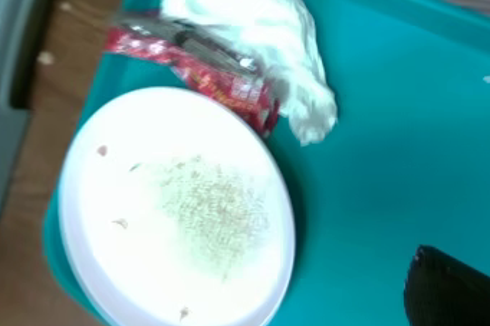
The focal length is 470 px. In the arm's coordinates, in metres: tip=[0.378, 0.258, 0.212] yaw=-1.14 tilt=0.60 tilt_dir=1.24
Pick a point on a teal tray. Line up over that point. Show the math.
Teal tray: pixel (477, 160)
Where the gripper would land: (338, 146)
Gap right in the picture ≈ 0.074 m
Gap up in the picture ≈ -0.003 m
Picture right, in the arm's axes = (cos(yaw), sin(yaw)) = (cos(-1.14), sin(-1.14)) = (0.418, -0.909)
Picture up, in the arm's axes = (-sin(yaw), cos(yaw)) = (0.909, 0.418)
Move = gap right × picture right + gap up × picture up = 0.074 × (0.418, -0.909) + (-0.003) × (0.909, 0.418) = (0.028, -0.069) m
New position = tip + move = (0.378, 0.258) + (0.028, -0.069) = (0.406, 0.189) m
Distance to move = √(0.028² + (-0.069)²) = 0.074 m
Lined up before moving (within 0.02 m)? 0.074 ≥ 0.02, so no
